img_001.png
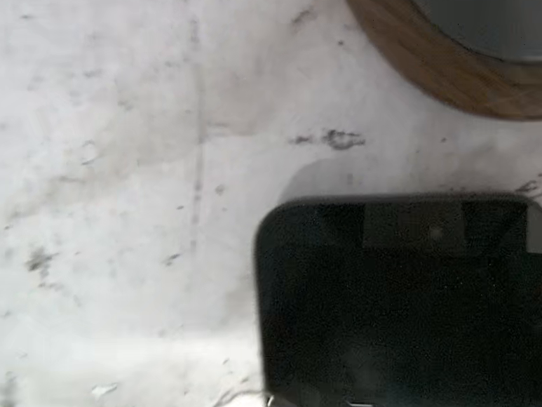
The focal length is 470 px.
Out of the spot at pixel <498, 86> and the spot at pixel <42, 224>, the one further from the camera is the spot at pixel <42, 224>.
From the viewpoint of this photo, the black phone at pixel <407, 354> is eleven centimetres away.
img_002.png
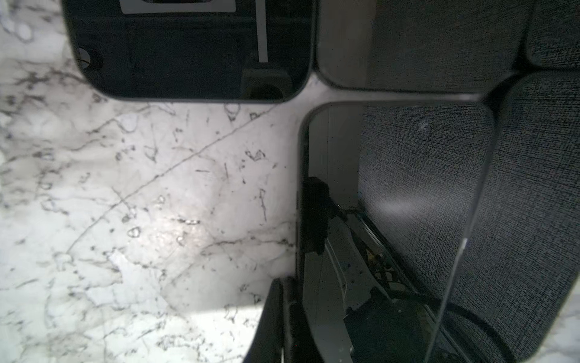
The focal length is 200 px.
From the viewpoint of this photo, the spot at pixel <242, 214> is eight centimetres away.
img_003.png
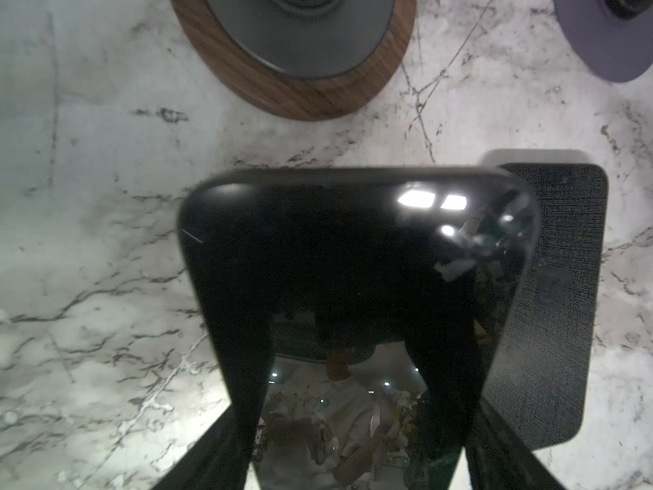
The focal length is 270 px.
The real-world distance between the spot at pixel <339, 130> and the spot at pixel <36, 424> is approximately sixteen centimetres.
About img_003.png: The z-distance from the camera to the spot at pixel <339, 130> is twelve centimetres.
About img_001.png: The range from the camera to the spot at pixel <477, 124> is ten centimetres.
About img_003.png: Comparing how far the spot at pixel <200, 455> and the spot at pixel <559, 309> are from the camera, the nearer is the spot at pixel <200, 455>.
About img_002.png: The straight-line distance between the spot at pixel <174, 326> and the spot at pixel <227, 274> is four centimetres.
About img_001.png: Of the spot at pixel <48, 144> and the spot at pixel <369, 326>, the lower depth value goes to the spot at pixel <369, 326>.
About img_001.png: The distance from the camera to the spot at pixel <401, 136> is eleven centimetres.
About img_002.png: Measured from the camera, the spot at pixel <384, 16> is six centimetres away.
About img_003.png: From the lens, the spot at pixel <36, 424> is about eleven centimetres away.
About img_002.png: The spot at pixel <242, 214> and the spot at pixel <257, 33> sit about six centimetres from each other.
